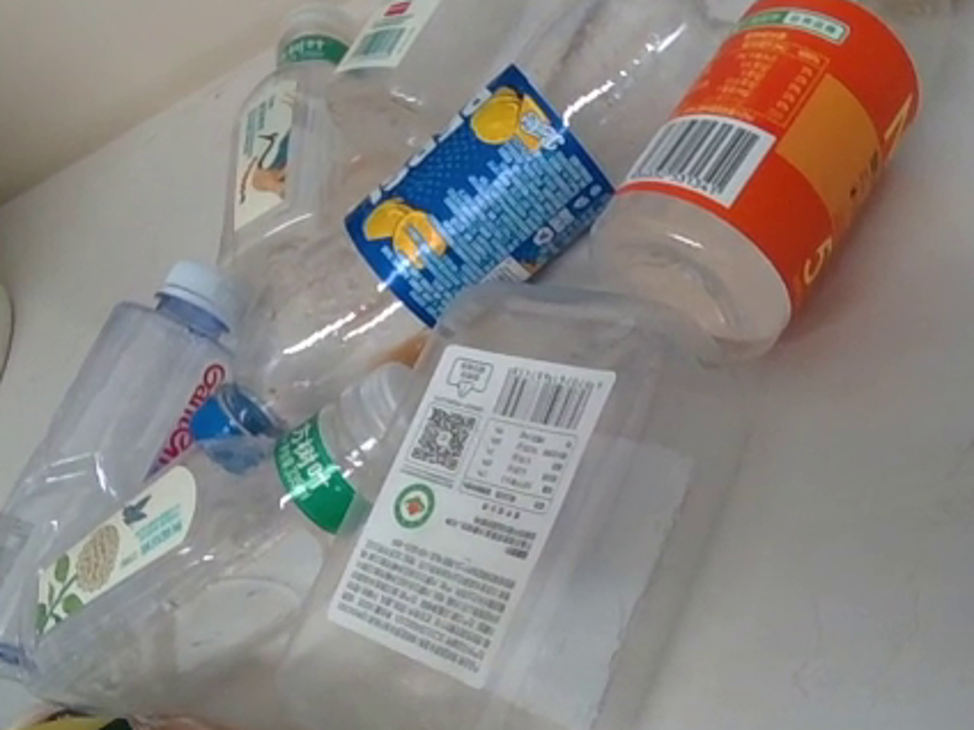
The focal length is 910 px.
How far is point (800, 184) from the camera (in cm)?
22.3
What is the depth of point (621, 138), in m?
0.291
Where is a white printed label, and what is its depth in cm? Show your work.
Location: (469, 503)
Opposite edges: (403, 653), (531, 361)
Size in the image = √((531 − 403)² + (653 − 361)²) = 319 px
Real size ≈ 8.3 cm
Distance from the camera = focal length × real size / size in the image = 910 × 8.3 / 319 = 23.7 cm
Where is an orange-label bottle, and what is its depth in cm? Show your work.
Location: (791, 125)
Opposite edges: (704, 74), (872, 186)
Size in the image = √((872 − 704)² + (186 − 74)²) = 202 px
Real size ≈ 5.4 cm
Distance from the camera = focal length × real size / size in the image = 910 × 5.4 / 202 = 24.3 cm
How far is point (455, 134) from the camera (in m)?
0.289
